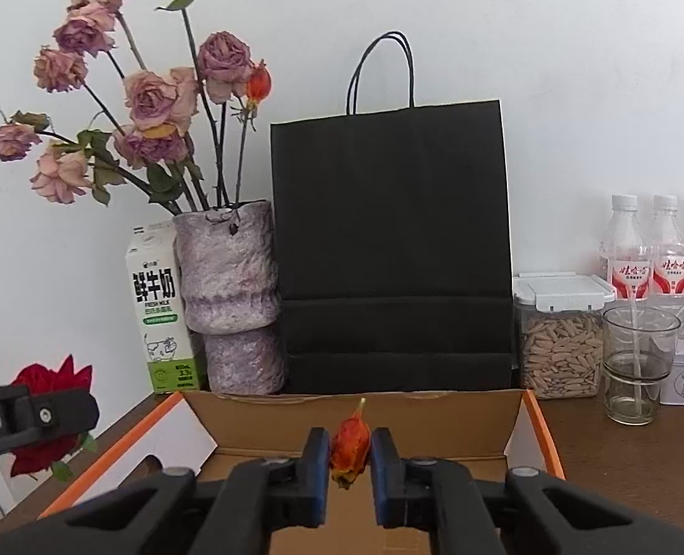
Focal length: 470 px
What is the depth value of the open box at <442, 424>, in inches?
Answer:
about 15 in
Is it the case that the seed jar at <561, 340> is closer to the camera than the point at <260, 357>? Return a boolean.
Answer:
true
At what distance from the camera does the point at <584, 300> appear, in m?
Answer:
about 0.43 m
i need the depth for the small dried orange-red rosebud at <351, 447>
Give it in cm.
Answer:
about 13 cm
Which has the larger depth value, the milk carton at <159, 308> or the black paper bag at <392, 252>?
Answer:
the milk carton
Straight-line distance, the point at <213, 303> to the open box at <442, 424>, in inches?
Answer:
about 11 in
